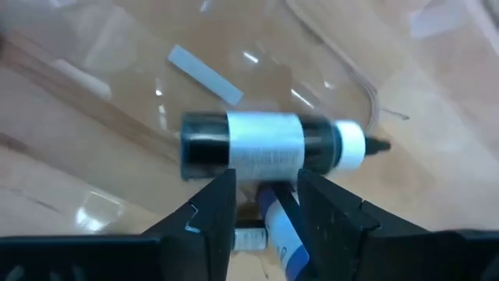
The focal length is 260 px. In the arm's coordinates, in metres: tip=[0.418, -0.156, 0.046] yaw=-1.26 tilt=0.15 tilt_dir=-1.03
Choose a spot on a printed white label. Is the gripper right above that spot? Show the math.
Printed white label: at (267, 140)
Spot straight below the gripper: (262, 162)
Gap right in the image ≈ 0.002 m
Gap up in the image ≈ 0.011 m
Image right, in the arm's axes = (cos(yaw), sin(yaw)) = (cos(-1.26), sin(-1.26)) = (0.306, -0.952)
Image up, in the arm's axes = (-sin(yaw), cos(yaw)) = (0.952, 0.306)
Move = gap right × image right + gap up × image up = 0.002 × (0.306, -0.952) + 0.011 × (0.952, 0.306) = (0.011, 0.001) m
Target = tip + move = (0.418, -0.156) + (0.011, 0.001) = (0.429, -0.155) m
Distance to move = √(0.011² + 0.001²) = 0.011 m
Lined up (within 0.02 m)? 0.011 < 0.02, so yes
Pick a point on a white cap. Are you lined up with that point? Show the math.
White cap: at (352, 136)
Spot straight below the gripper: (262, 162)
Gap right in the image ≈ 0.052 m
Gap up in the image ≈ 0.009 m
Image right, in the arm's axes = (cos(yaw), sin(yaw)) = (cos(-1.26), sin(-1.26)) = (0.306, -0.952)
Image up, in the arm's axes = (-sin(yaw), cos(yaw)) = (0.952, 0.306)
Move = gap right × image right + gap up × image up = 0.052 × (0.306, -0.952) + 0.009 × (0.952, 0.306) = (0.024, -0.047) m
Target = tip + move = (0.418, -0.156) + (0.024, -0.047) = (0.442, -0.203) m
Distance to move = √(0.024² + (-0.047)²) = 0.053 m
Lined up (within 0.02 m)? 0.053 ≥ 0.02, so no
